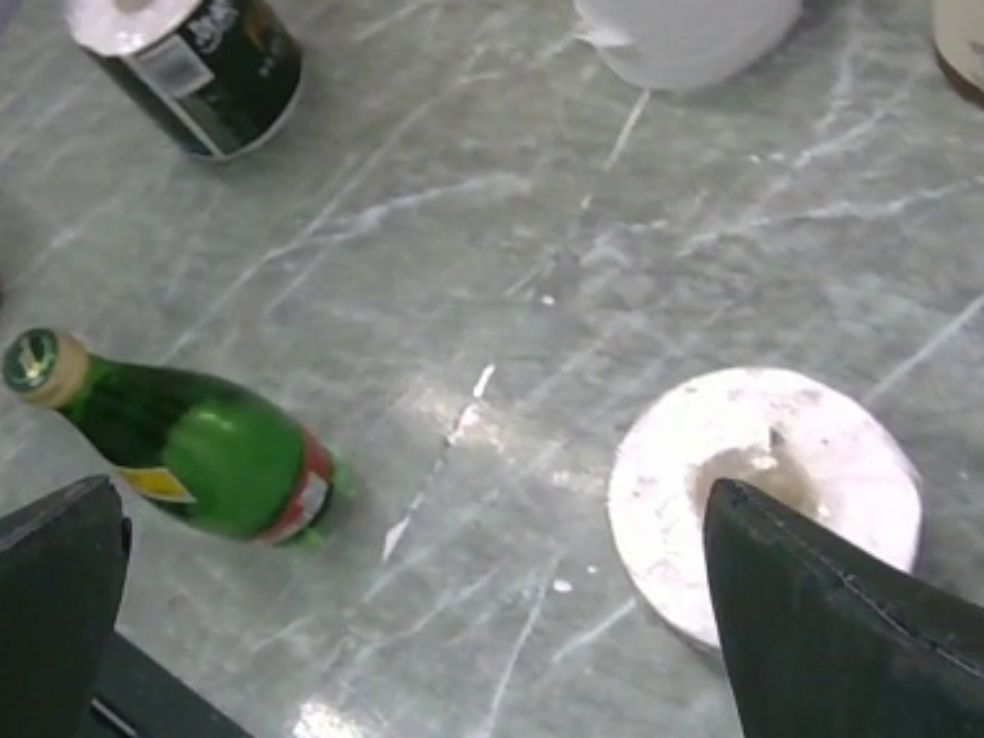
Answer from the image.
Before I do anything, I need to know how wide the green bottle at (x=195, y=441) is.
53 mm
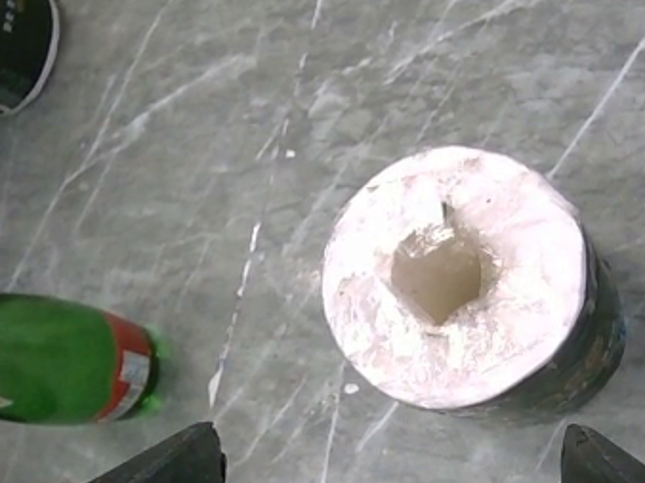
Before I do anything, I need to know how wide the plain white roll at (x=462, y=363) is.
95 mm
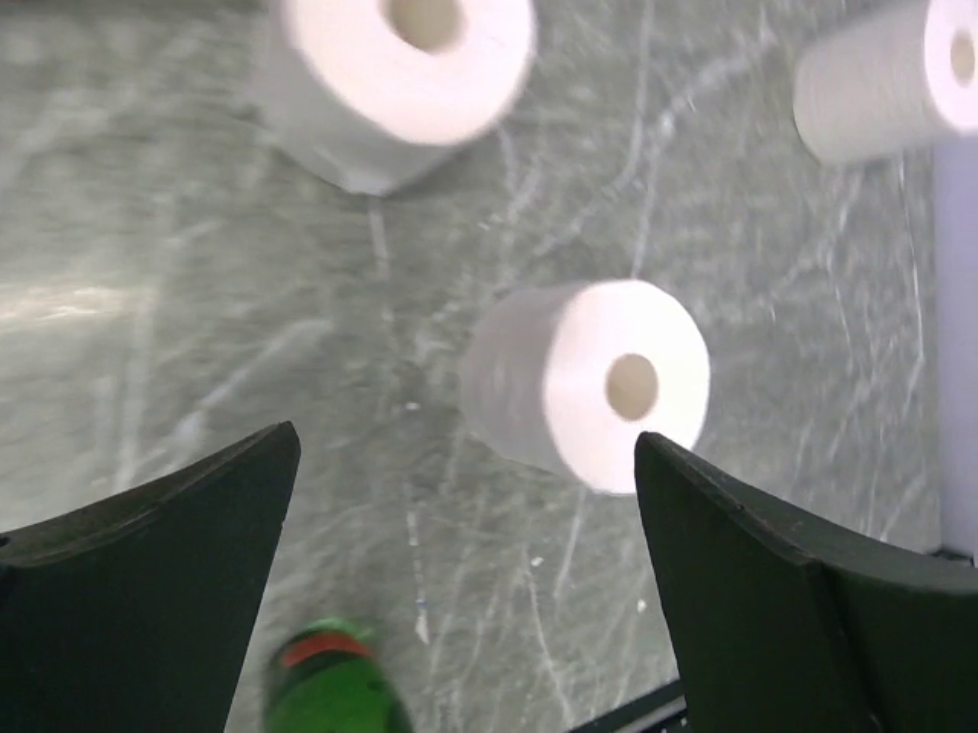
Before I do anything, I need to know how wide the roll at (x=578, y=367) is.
144 mm
